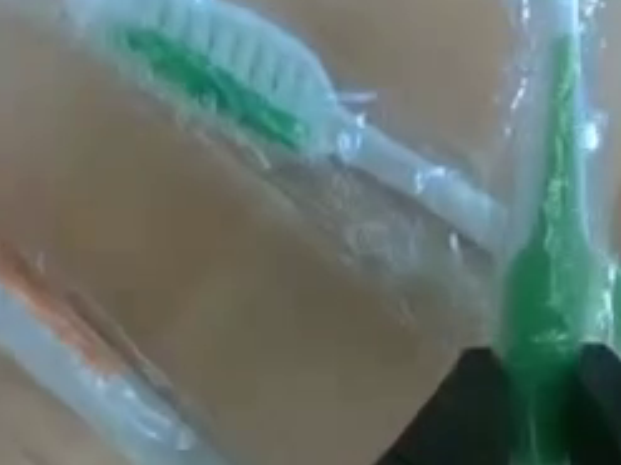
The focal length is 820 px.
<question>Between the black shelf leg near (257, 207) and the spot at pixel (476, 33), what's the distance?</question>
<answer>I can't spot any black shelf leg.</answer>
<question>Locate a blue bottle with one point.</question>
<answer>I can't find the blue bottle in this picture.</answer>
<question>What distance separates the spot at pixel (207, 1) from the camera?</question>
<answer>about 106 mm</answer>
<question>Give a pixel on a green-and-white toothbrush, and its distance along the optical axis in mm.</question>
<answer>(539, 69), 114 mm</answer>
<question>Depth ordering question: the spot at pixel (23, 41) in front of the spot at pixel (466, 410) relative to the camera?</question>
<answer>no</answer>
